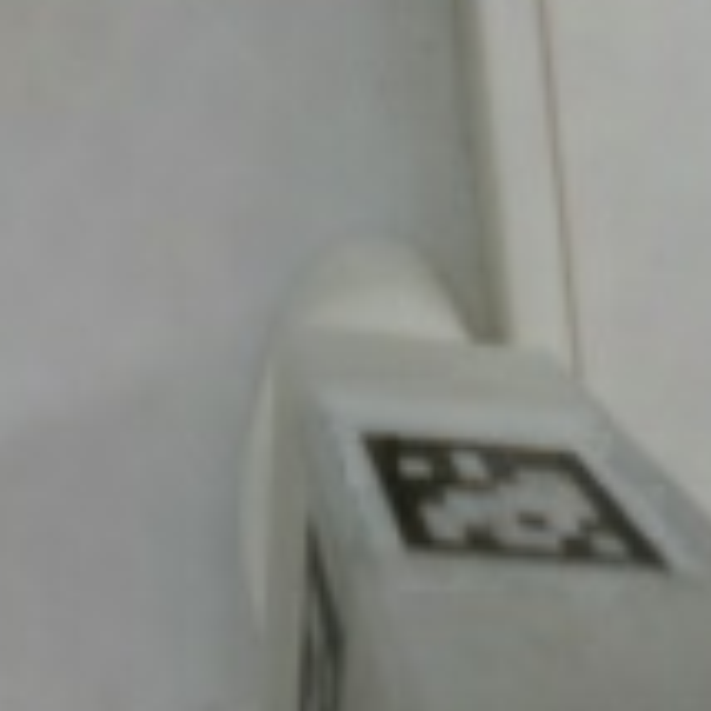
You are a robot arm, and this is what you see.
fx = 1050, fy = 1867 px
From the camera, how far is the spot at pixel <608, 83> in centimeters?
12 centimeters
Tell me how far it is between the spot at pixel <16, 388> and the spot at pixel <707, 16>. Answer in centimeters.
10 centimeters
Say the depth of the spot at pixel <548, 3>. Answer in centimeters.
12 centimeters
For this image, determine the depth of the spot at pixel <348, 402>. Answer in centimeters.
9 centimeters
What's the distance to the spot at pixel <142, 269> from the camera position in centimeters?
15 centimeters
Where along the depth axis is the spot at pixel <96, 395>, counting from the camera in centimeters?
15 centimeters
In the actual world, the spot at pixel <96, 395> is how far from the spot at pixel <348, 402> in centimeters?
8 centimeters
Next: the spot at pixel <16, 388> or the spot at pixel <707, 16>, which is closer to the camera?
the spot at pixel <707, 16>
